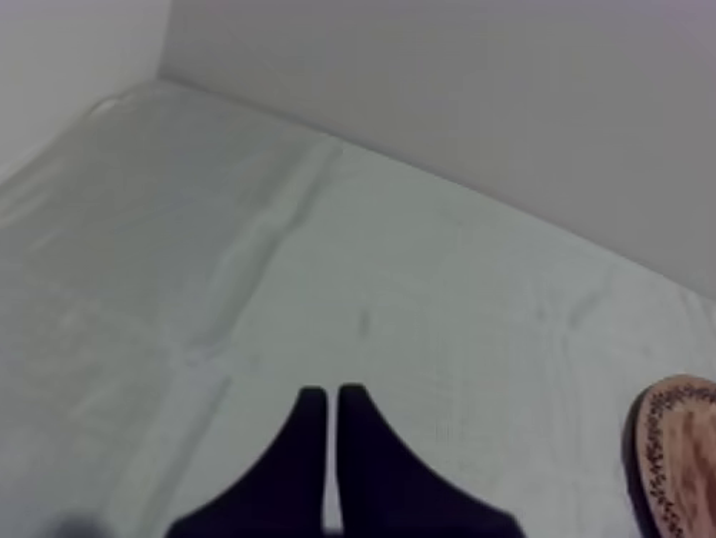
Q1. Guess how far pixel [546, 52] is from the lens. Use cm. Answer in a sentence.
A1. Measured from the camera, pixel [546, 52] is 51.8 centimetres away.

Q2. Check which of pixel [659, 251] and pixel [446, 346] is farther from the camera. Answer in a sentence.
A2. Checking pixel [659, 251] against pixel [446, 346], the farther from the camera turns out to be pixel [659, 251].

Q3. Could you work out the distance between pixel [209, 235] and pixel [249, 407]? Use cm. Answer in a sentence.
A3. In the real scene, pixel [209, 235] and pixel [249, 407] are separated by 16.6 centimetres, point to point.

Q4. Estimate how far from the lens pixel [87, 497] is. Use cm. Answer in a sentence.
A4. In this image, the depth of pixel [87, 497] is roughly 24.7 centimetres.

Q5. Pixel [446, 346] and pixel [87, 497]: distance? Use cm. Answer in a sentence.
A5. The distance separating pixel [446, 346] and pixel [87, 497] is roughly 27.0 centimetres.

